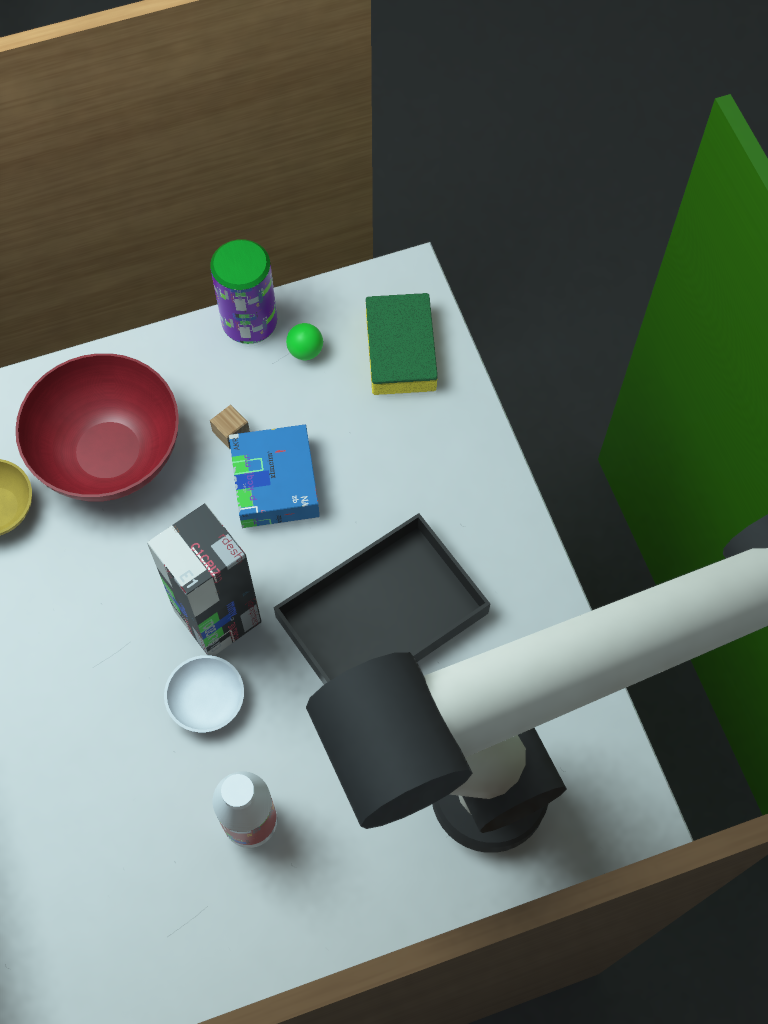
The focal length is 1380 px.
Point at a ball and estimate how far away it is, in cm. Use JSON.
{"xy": [304, 341], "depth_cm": 156.7}
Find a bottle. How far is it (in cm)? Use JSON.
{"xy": [245, 809], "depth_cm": 127.3}
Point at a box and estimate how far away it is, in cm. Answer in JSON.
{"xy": [274, 476], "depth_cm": 150.2}
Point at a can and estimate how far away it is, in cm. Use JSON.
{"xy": [244, 291], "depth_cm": 150.8}
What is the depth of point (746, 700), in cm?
215.2
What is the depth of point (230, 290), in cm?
150.8
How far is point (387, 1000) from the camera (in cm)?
119.9
